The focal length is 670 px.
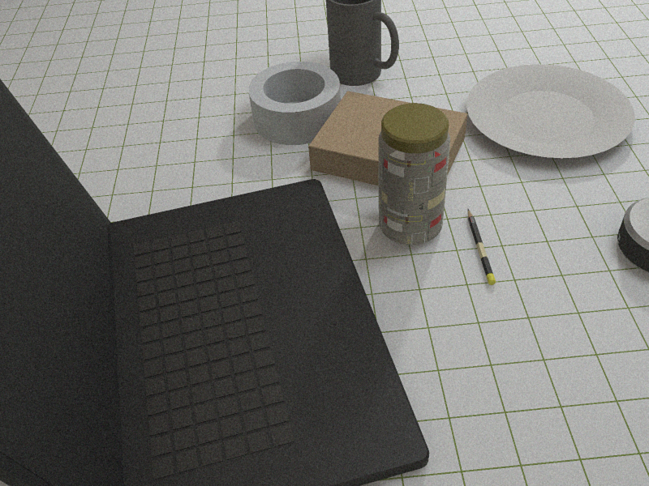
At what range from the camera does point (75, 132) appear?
2.822 ft

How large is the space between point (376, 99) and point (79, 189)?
14.14 inches

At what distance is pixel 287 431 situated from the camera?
1.749ft

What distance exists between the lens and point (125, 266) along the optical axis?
67.2 cm

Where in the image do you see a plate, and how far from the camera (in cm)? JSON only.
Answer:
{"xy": [550, 111], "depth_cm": 82.3}

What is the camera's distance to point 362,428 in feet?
1.745

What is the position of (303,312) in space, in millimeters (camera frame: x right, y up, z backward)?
(-20, -64, -618)

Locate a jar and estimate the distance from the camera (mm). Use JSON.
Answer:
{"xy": [413, 172], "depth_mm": 609}

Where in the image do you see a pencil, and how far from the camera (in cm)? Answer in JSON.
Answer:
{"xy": [481, 249], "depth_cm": 66.5}

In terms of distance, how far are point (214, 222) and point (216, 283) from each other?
0.287 feet

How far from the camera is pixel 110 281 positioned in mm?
651

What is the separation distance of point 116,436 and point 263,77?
0.481 metres

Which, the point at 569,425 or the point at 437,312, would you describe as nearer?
the point at 569,425

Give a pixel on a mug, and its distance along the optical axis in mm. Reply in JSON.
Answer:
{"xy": [358, 40], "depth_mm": 848}

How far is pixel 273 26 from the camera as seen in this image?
102.3cm

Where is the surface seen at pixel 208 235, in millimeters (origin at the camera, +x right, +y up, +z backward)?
(-120, 8, -695)

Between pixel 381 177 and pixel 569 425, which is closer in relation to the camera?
pixel 569 425

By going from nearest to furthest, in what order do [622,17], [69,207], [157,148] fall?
[69,207] → [157,148] → [622,17]

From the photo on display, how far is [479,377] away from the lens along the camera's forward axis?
0.571m

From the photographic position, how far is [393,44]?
0.837m

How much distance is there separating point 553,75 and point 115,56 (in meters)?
0.621
